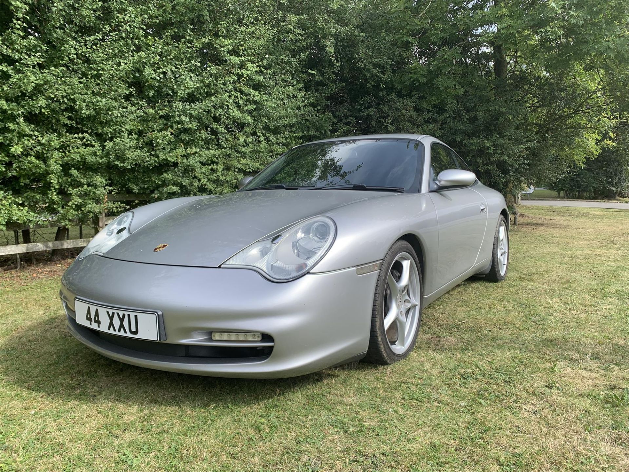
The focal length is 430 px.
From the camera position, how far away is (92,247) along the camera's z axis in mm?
2574

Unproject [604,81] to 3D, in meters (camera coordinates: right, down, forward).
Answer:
(7.14, -3.80, 10.66)

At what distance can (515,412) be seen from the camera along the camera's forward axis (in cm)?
188

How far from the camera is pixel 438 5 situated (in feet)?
33.2

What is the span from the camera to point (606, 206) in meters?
18.4

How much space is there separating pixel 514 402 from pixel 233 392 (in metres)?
1.30

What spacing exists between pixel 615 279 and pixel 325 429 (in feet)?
12.9

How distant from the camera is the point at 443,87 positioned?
9.75m

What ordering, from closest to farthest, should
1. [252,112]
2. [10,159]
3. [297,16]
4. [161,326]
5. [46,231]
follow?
[161,326] < [10,159] < [46,231] < [252,112] < [297,16]

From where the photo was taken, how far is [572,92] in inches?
417

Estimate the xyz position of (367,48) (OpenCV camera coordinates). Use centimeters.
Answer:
(122, -433, 1001)

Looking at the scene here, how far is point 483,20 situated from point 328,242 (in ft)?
30.9

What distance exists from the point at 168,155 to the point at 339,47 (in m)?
5.63

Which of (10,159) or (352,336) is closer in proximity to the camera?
(352,336)

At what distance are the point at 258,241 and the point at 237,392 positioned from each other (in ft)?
2.41

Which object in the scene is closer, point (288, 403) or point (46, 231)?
point (288, 403)

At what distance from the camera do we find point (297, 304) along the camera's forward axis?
183 centimetres

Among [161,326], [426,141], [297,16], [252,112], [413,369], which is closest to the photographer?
[161,326]

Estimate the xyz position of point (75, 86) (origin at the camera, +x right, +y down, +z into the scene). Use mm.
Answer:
(-2833, -1776, 5129)

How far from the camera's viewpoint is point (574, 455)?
1.58 m

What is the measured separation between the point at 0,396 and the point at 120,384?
530 millimetres

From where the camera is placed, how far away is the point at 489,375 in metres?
2.24

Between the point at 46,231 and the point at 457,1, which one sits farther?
the point at 457,1
